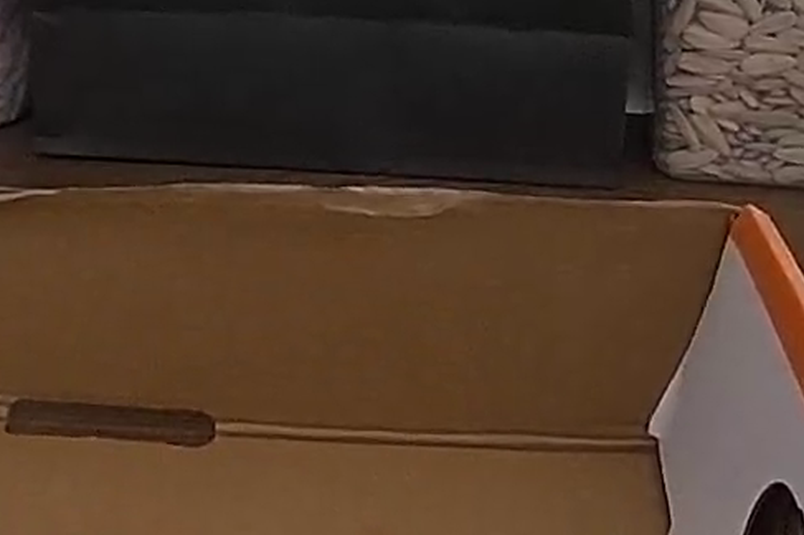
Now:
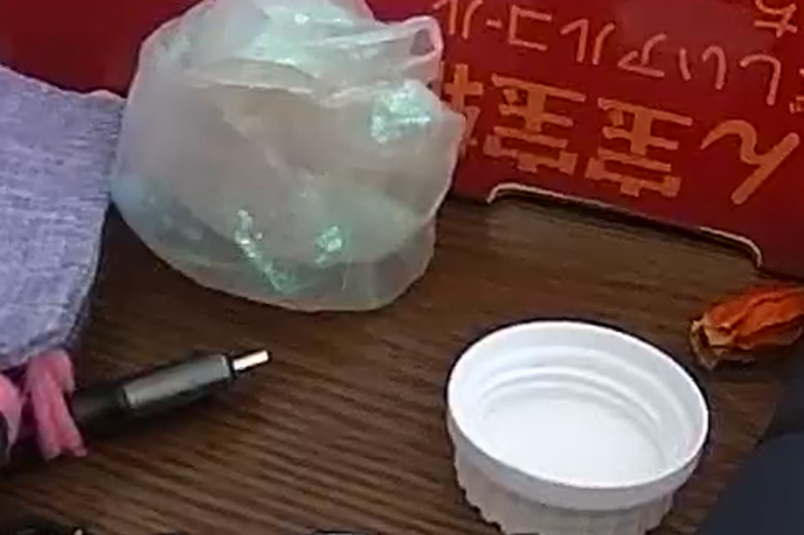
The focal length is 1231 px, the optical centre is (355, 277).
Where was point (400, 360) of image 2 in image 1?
out of view
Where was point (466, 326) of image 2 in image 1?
out of view
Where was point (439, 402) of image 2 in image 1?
out of view
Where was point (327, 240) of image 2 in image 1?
out of view
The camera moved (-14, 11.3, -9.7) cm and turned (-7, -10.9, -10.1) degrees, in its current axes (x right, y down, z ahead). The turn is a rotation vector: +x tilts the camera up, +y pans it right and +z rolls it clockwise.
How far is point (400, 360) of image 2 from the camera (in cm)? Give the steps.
In image 1: out of view, so can't triangulate
Depth by eye: about 22.6 cm
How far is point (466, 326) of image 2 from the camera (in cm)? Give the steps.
In image 1: out of view, so can't triangulate
Depth by eye: about 23.5 cm
